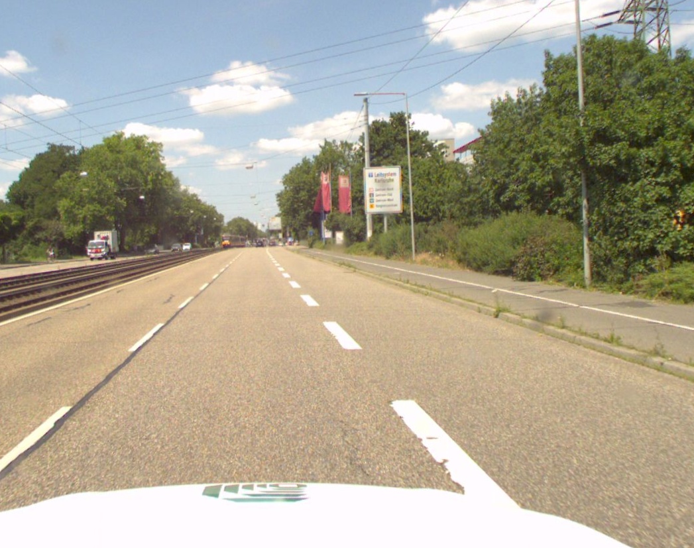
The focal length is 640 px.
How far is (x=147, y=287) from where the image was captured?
64.9 feet

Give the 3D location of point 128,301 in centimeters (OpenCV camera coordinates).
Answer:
(-559, 68, 1562)

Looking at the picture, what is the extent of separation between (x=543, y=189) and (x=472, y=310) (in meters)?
20.8

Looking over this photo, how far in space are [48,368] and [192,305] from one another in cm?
709

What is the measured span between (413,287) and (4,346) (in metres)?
12.6

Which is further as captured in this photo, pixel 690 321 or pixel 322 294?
pixel 322 294

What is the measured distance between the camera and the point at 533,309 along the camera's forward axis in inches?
485

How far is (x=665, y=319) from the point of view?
34.6 feet

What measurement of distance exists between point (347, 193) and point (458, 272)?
56814 mm

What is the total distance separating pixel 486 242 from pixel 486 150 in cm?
1629

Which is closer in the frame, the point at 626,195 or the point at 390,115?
the point at 626,195

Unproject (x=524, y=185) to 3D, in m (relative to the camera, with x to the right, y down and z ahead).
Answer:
(7.94, -4.13, 31.43)

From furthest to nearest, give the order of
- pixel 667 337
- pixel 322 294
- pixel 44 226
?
pixel 44 226, pixel 322 294, pixel 667 337

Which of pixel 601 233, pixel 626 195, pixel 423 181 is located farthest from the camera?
pixel 423 181

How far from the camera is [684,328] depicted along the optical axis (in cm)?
975

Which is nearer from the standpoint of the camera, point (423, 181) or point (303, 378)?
point (303, 378)

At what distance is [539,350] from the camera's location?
890cm

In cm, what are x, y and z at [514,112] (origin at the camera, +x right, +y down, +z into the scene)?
(891, -884, 3705)

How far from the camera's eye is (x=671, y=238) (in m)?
13.8

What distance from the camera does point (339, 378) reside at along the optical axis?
710 cm

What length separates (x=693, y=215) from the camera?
1423 cm

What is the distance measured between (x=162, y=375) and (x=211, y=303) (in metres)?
8.00

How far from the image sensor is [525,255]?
63.5 ft
